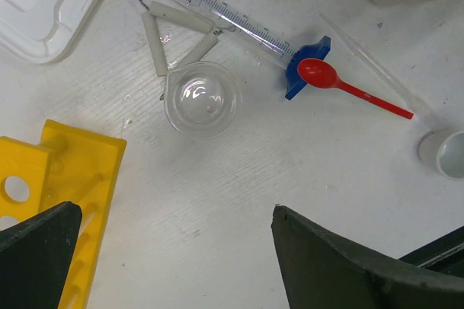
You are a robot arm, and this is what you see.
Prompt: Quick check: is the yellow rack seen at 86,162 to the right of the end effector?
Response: Nope

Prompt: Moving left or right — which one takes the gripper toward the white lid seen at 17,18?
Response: left

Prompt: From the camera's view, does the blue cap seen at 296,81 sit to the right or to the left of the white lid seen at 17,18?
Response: right

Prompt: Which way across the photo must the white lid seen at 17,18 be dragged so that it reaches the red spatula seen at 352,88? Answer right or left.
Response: right

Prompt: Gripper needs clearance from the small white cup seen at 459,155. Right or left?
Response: left

